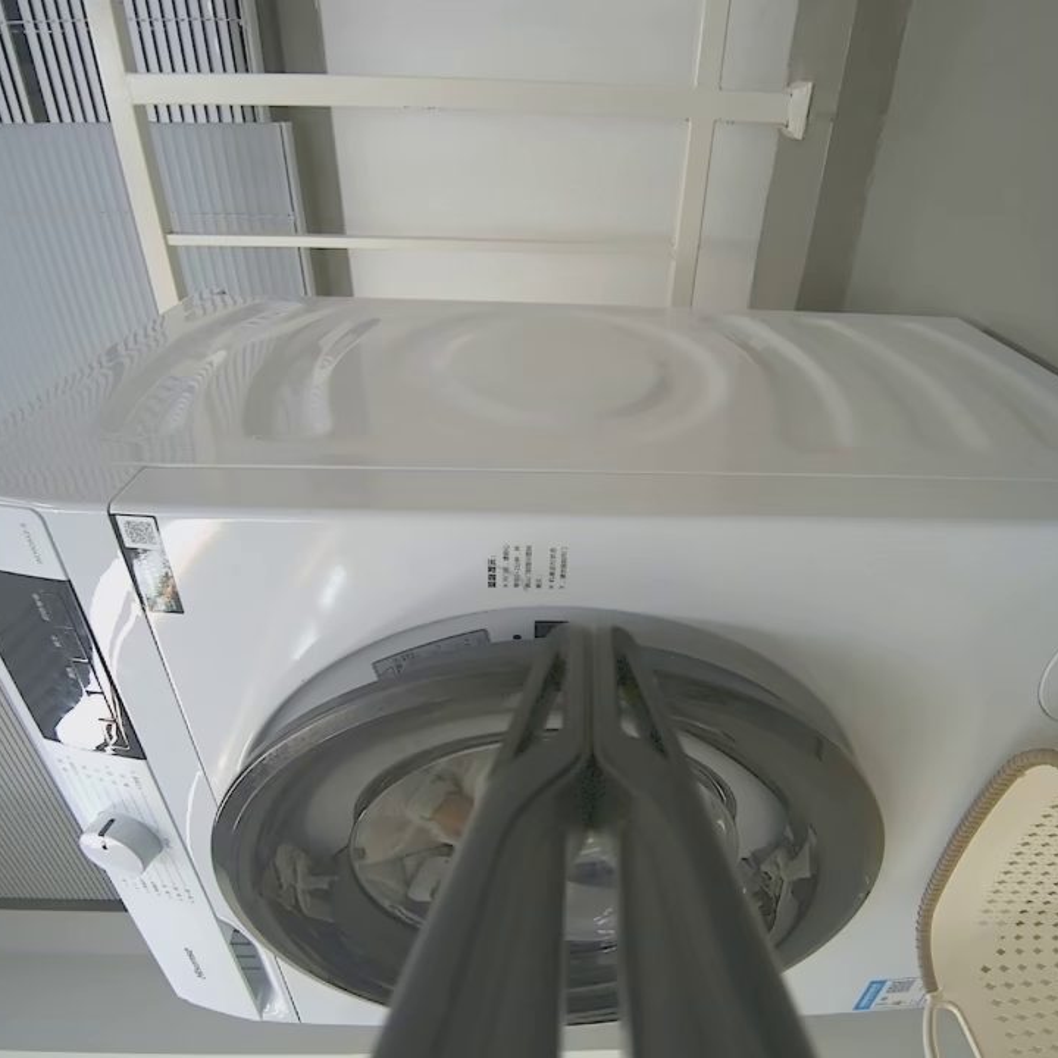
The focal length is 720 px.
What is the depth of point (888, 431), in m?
0.467
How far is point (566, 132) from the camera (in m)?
1.003
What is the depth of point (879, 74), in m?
0.875
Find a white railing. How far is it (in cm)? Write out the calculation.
Location: (704, 105)
Edge pixels: (119, 155), (711, 155)
Span in pixels = 711 - 119 = 592 px
Real span ≈ 77.9 cm
Distance from the camera = focal length * real span / span in pixels = 720 * 77.9 / 592 = 94.7 cm
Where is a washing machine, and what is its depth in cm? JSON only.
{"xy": [279, 534], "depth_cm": 37.7}
